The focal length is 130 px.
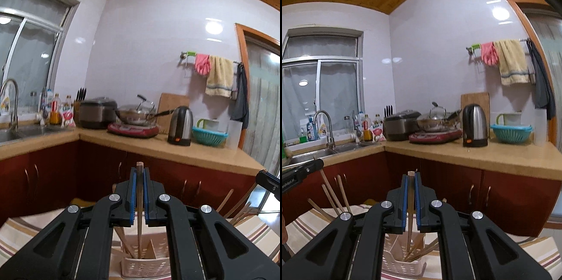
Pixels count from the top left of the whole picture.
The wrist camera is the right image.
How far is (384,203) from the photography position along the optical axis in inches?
2.99

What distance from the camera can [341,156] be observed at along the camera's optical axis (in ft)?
2.355

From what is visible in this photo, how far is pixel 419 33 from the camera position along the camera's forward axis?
120.3cm

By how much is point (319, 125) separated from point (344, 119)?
0.299 meters

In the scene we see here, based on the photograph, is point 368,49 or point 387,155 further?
point 368,49

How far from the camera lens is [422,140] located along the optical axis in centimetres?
84.1

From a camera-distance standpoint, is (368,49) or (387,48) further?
(387,48)

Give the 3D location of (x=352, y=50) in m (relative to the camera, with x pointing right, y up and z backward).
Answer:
(-0.936, 1.286, -1.366)

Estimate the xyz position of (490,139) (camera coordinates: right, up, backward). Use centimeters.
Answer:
(47.5, 0.8, -83.4)

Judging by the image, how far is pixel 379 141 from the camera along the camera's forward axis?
113.9 cm

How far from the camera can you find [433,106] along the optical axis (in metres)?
1.296

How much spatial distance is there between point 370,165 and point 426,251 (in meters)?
0.810

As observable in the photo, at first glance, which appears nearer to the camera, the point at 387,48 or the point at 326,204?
the point at 326,204

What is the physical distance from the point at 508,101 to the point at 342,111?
1688 mm

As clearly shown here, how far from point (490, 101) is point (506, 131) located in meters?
0.383

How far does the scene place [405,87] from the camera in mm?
1522

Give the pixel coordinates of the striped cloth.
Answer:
(309, 224)

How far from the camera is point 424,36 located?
1.174m
